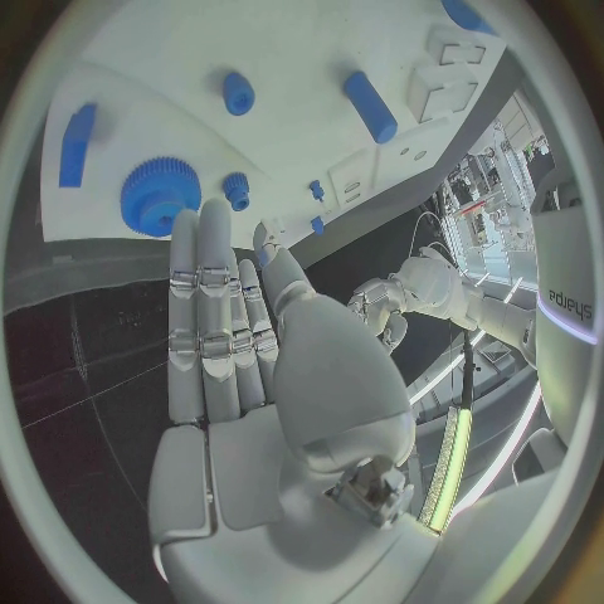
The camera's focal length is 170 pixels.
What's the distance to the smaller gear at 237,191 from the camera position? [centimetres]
12.6cm
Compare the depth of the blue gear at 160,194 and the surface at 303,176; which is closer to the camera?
the blue gear at 160,194
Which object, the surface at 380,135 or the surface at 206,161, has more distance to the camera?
the surface at 206,161
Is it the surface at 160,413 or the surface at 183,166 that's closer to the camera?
the surface at 183,166
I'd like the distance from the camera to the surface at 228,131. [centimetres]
7.1cm
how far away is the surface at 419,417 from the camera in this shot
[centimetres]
236.8cm
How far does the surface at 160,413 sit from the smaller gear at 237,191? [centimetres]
74.7cm
